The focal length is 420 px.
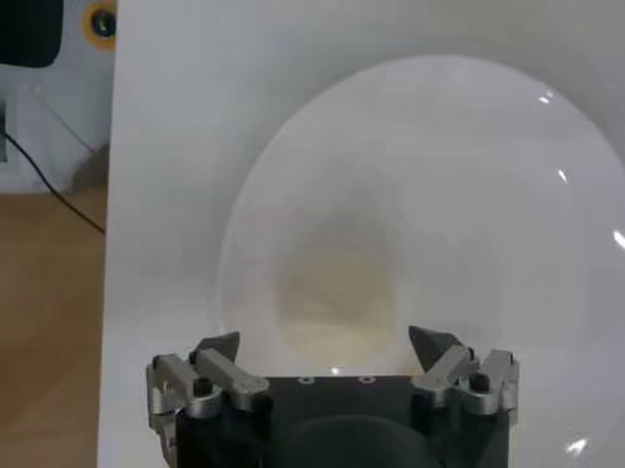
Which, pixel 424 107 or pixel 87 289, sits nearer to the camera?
pixel 424 107

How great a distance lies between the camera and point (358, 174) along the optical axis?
29.0 cm

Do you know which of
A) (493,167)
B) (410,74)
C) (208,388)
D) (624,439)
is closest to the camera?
(208,388)

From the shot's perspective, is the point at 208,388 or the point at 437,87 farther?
the point at 437,87

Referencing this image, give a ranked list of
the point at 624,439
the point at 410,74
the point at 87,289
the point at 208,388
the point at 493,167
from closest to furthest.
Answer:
the point at 208,388, the point at 410,74, the point at 493,167, the point at 624,439, the point at 87,289

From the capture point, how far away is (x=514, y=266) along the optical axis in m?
0.312

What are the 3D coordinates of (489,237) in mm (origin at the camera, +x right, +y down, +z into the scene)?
(130, 2, 309)

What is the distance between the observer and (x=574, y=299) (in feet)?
1.044

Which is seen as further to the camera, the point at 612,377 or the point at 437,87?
the point at 612,377

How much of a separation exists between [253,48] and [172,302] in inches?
7.08

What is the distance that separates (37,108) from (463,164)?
73.8 cm

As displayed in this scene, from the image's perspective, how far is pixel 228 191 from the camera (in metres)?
0.284

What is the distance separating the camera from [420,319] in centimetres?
30.2

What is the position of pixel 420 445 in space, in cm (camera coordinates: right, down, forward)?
(3.3, 6.5, 12.7)

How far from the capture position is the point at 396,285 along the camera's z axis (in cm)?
29.9

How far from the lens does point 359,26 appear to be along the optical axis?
0.297m

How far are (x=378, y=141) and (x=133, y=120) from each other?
0.538ft

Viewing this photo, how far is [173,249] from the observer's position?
279 millimetres

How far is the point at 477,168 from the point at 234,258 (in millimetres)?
183

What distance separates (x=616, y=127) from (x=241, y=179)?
0.293 m

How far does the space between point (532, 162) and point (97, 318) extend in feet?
3.140

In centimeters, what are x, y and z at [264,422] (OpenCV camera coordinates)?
(-1.6, 6.3, 13.9)

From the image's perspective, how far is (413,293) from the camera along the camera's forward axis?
301 millimetres
